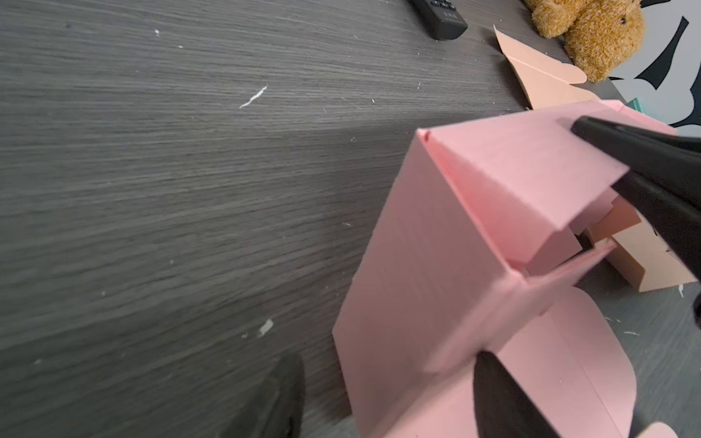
Give an estimate of the distance between pixel column 193, row 39 and pixel column 101, row 92. I need it in cm. Roughly is fine. Use a full sentence. Answer: A string stretched from pixel column 193, row 39 to pixel column 101, row 92 would measure 6 centimetres.
What is the depth value of pixel column 431, row 163? I need it in cm. Roughly is fine. Use a full sentence. Answer: The image puts pixel column 431, row 163 at a depth of 8 centimetres.
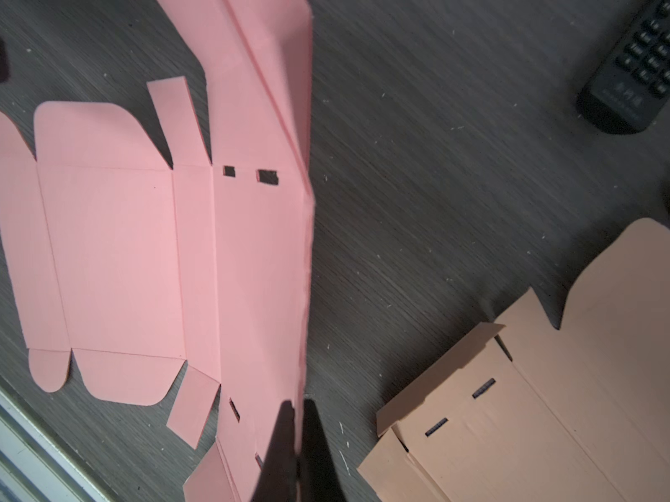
Give an estimate of the distance between pixel column 179, row 391 and pixel column 348, row 300. I need it in cm. Roughly is fine. Use a full sentence. Answer: A string stretched from pixel column 179, row 391 to pixel column 348, row 300 would measure 15 centimetres.
What is the depth value of pixel column 630, row 180? I need it in cm. Roughly is fine. Use a full sentence. Answer: The image puts pixel column 630, row 180 at a depth of 23 centimetres.
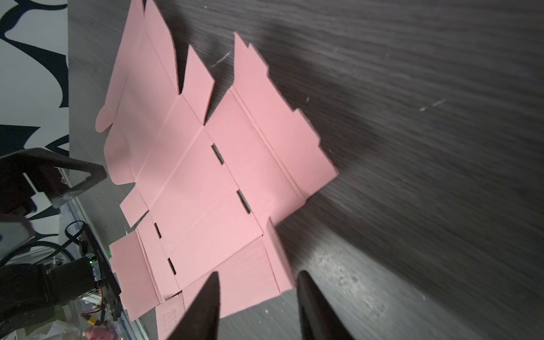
Give an estimate of the distance between pixel column 106, row 151 and pixel column 377, row 35. I need it in cm. Roughly is fine. Use a full sentence. Answer: A string stretched from pixel column 106, row 151 to pixel column 377, row 35 would measure 36 centimetres.
What is the depth value of pixel column 106, row 151? I need it in cm. Roughly is fine. Use a full sentence. Answer: The image puts pixel column 106, row 151 at a depth of 30 centimetres.
